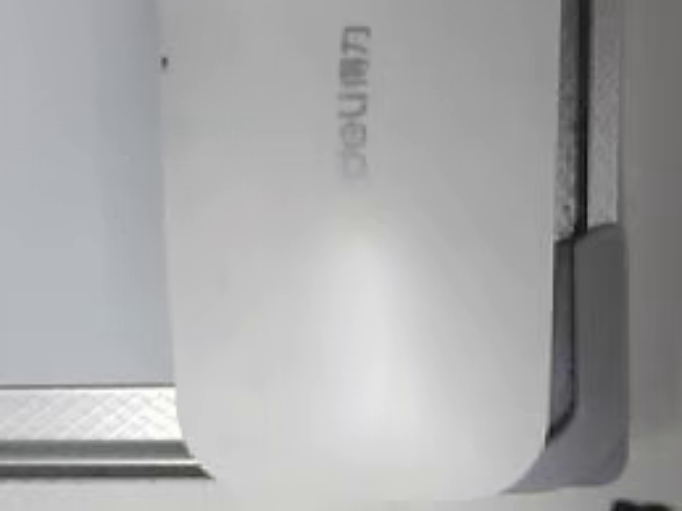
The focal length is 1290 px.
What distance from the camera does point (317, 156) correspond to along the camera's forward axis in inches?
8.86

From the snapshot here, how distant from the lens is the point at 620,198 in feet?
0.83

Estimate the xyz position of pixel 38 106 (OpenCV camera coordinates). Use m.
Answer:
(-0.060, -0.029, 0.254)

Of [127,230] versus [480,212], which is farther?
[127,230]

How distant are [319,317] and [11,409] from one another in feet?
0.25

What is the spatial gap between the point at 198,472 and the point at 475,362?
0.07 metres

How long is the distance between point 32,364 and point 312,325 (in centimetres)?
6.8

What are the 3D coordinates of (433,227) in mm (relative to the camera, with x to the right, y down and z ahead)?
(16, -5, 224)

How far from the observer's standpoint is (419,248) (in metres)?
0.22

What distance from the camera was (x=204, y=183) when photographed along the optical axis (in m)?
0.23

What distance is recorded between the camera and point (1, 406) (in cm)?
26.5

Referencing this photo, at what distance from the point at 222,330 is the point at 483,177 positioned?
2.13 inches

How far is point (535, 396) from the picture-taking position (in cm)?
22.4

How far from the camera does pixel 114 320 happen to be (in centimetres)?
26.0

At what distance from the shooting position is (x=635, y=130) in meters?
0.25

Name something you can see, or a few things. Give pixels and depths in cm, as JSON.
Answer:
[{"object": "eraser", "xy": [367, 111], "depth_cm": 22.2}]

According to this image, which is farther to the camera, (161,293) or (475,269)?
(161,293)
